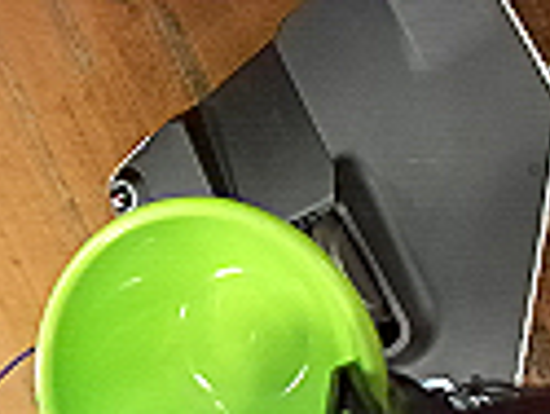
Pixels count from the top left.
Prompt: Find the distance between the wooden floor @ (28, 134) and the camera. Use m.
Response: 1.254 m

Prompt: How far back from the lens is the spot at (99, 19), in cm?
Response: 98.5 cm

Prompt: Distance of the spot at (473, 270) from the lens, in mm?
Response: 385 mm

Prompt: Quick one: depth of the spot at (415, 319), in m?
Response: 0.407 m

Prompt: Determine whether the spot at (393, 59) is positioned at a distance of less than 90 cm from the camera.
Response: yes

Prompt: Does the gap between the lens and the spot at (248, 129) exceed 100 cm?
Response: no

